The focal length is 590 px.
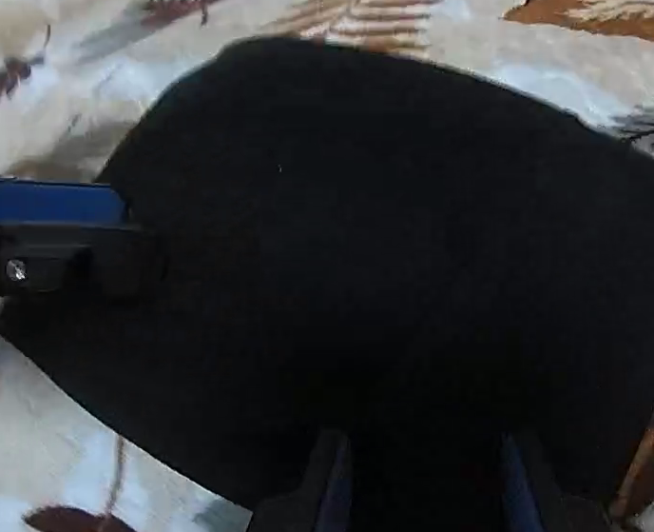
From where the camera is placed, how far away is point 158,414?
0.149 meters

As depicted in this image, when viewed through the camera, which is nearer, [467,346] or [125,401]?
[467,346]

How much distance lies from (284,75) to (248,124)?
22 mm

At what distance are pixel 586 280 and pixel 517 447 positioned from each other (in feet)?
0.150

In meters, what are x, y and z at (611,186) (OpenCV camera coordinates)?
(0.069, -0.020, 0.130)

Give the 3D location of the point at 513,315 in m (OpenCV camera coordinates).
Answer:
(0.041, 0.011, 0.126)

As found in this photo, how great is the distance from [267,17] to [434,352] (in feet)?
0.923

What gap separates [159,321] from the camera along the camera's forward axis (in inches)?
6.24

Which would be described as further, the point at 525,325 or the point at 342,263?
the point at 342,263

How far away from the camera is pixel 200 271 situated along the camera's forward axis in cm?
16.1

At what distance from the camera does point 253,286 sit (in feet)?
0.501

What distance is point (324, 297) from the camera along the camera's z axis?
145 millimetres

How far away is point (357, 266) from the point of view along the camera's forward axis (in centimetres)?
14.5

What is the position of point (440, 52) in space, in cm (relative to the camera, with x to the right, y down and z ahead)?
(5.4, -10.6, 27.4)

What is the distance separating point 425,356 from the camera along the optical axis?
5.07 inches

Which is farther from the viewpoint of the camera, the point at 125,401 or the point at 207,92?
the point at 207,92

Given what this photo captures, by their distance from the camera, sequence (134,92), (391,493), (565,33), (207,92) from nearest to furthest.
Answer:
1. (391,493)
2. (207,92)
3. (565,33)
4. (134,92)

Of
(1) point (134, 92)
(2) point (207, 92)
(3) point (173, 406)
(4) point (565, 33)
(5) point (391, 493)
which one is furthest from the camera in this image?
(1) point (134, 92)

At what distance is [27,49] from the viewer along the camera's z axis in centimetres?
42.4

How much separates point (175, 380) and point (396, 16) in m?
0.246

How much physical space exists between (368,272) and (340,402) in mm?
33

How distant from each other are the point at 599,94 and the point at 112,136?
239 mm

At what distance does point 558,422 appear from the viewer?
0.378ft
